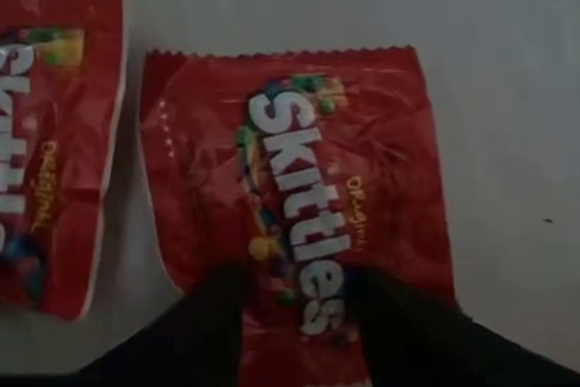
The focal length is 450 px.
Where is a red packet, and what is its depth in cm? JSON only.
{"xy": [290, 140], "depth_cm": 9.7}
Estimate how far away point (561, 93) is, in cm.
11.1
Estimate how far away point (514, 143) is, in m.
0.109
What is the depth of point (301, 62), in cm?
10.0
